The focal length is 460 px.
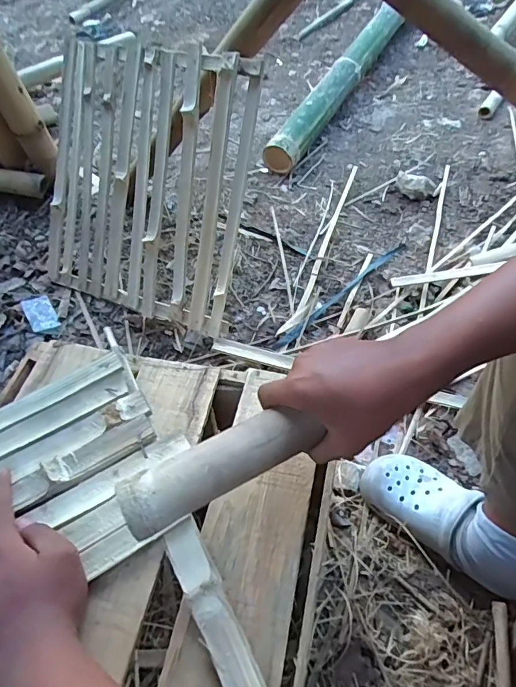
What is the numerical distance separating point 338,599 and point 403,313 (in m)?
0.534

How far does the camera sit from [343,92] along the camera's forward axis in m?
1.309

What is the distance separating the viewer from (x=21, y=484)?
425mm

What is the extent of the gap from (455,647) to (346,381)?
507mm

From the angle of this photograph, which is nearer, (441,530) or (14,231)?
(441,530)

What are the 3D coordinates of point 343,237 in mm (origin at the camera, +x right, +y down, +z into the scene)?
(201, -249, 1080)

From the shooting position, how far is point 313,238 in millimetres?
1097

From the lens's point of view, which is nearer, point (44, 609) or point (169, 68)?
point (44, 609)

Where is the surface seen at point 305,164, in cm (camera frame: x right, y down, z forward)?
(12.6, -47.6, 122.5)

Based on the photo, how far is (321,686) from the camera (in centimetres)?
61.2

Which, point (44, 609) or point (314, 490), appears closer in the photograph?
point (44, 609)

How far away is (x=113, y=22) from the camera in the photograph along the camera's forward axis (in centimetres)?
190.3

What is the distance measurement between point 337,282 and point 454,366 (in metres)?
0.687

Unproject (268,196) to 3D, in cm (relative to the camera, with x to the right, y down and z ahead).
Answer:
(2.6, -37.4, 117.1)

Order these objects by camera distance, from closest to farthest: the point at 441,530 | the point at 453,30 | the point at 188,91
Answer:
the point at 453,30, the point at 441,530, the point at 188,91

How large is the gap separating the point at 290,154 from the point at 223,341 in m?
0.576

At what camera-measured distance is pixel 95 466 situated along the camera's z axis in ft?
1.413

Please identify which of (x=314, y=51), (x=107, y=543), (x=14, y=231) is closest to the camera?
(x=107, y=543)

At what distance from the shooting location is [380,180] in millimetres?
1184

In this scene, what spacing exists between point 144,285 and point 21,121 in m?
0.509

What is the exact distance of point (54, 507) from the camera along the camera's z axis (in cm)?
42.0

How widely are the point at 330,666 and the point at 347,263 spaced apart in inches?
29.44

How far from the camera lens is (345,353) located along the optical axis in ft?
1.202
